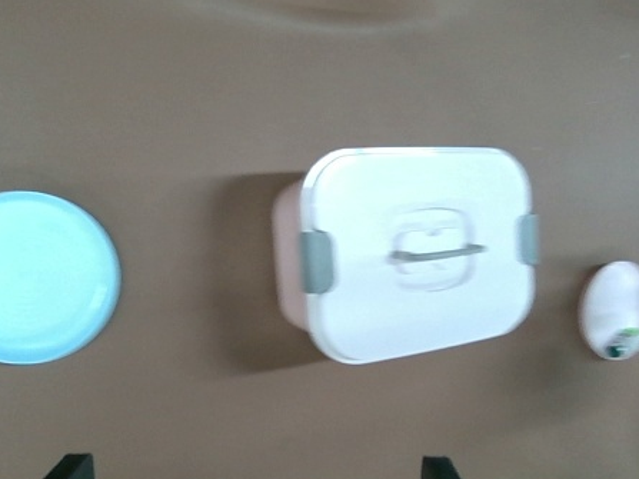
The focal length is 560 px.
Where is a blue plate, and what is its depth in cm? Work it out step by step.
Location: (22, 275)
Edges: (21, 192), (21, 363)
Size in the image = 363 - 192 = 171 px
Actual size ≈ 18.5 cm
Distance = focal length × actual size / size in the image = 560 × 18.5 / 171 = 60.6 cm
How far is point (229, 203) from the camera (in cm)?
70.4
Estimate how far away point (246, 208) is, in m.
0.714
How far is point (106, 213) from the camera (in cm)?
64.1
